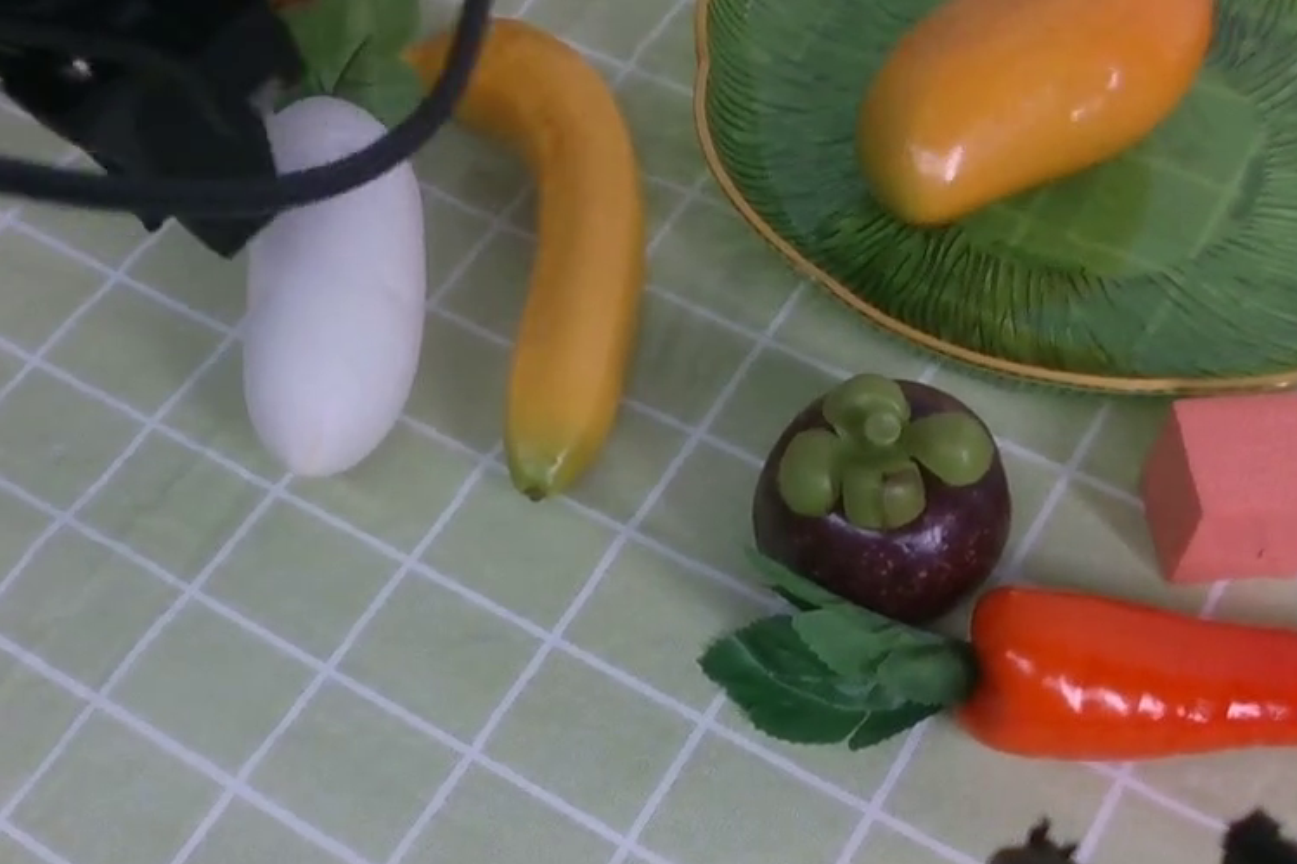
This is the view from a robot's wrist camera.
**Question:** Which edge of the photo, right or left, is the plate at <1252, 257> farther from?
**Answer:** Left

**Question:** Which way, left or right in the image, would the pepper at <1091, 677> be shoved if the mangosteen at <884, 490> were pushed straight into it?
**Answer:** Right

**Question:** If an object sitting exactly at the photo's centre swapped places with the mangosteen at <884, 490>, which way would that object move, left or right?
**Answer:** Right

